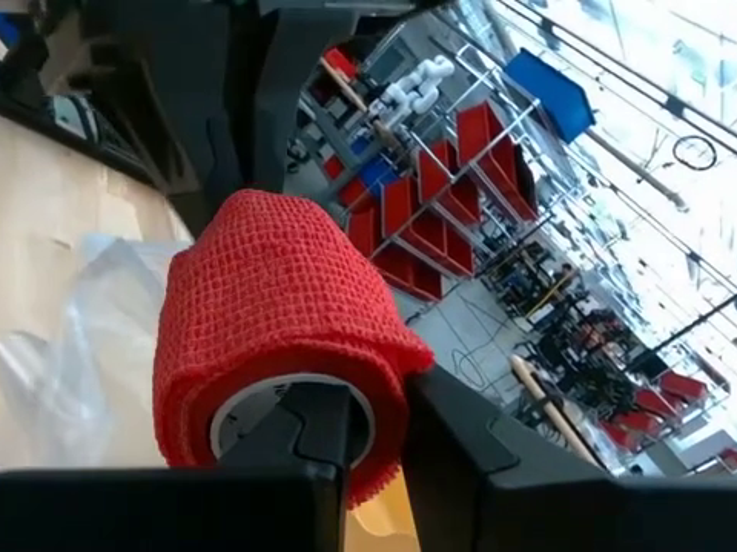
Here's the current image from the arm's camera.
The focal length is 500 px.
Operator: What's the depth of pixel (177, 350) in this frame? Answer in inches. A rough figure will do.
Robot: 3 in
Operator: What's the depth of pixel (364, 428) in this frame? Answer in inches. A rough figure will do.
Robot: 3 in
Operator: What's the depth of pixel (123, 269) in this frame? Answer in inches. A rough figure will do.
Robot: 19 in
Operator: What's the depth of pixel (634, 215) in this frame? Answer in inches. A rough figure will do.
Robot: 162 in
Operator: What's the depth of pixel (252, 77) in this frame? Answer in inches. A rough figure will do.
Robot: 5 in
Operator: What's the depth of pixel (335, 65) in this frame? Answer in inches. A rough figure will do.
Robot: 155 in
